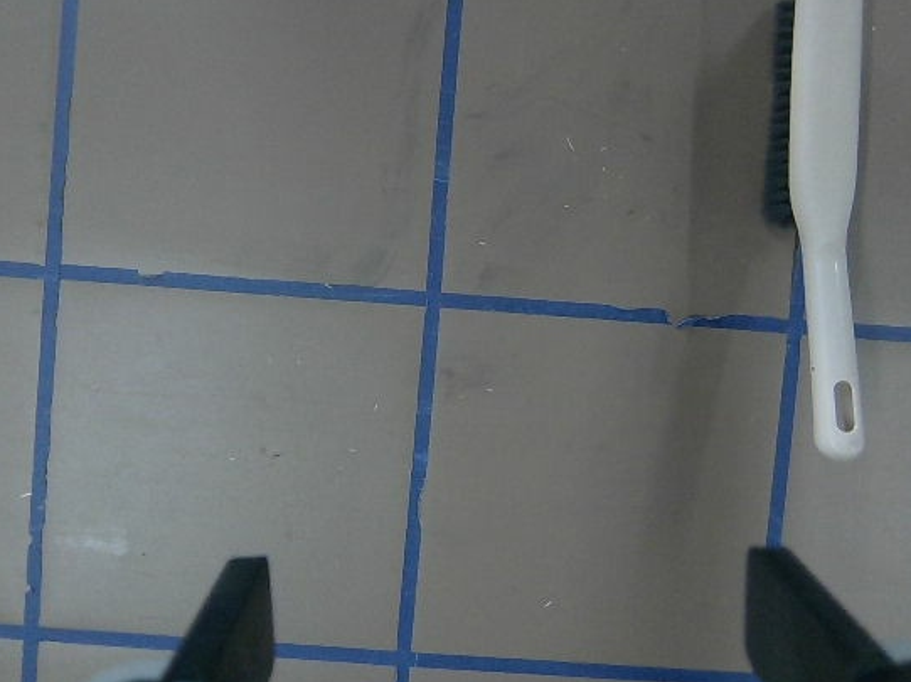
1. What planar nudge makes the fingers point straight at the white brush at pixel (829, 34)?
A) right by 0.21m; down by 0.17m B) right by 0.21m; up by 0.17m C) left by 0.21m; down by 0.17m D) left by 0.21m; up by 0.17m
B) right by 0.21m; up by 0.17m
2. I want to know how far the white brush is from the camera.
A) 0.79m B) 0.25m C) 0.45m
C) 0.45m
